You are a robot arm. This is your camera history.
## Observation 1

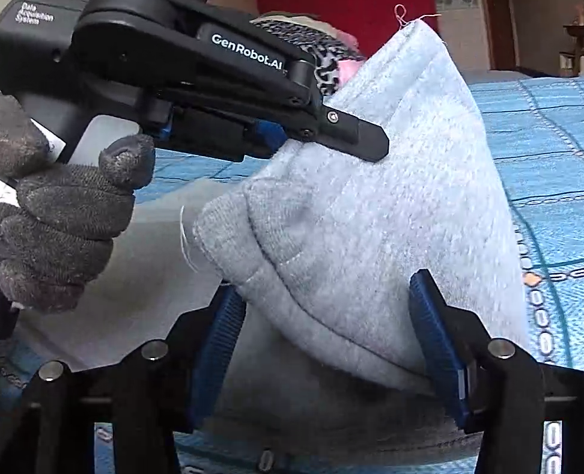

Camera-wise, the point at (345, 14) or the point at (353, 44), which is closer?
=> The point at (353, 44).
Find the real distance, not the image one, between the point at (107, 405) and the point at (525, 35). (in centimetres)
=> 560 cm.
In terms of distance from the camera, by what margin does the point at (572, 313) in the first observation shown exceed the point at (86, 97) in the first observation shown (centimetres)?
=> 4 cm.
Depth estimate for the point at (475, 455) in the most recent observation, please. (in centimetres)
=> 12 cm.
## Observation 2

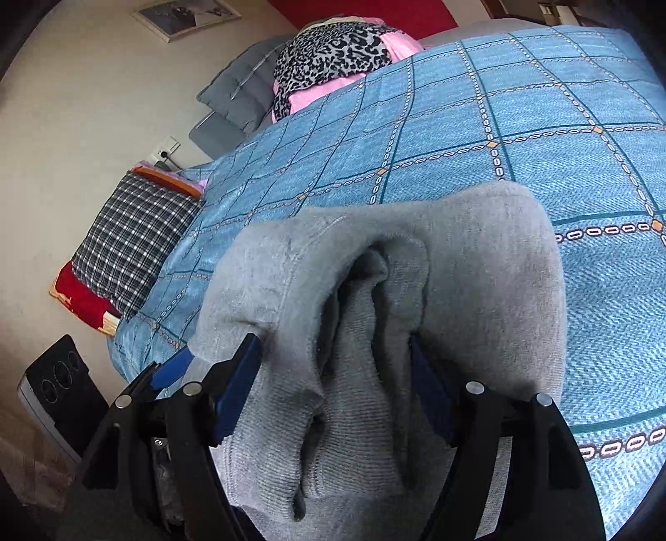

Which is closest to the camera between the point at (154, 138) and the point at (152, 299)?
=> The point at (152, 299).
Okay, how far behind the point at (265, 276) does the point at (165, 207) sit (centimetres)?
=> 56 cm.
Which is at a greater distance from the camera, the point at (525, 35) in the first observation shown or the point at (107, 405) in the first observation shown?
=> The point at (525, 35) in the first observation shown.
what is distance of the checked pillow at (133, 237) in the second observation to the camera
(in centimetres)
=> 61 cm.
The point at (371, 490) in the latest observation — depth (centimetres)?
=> 8 cm.
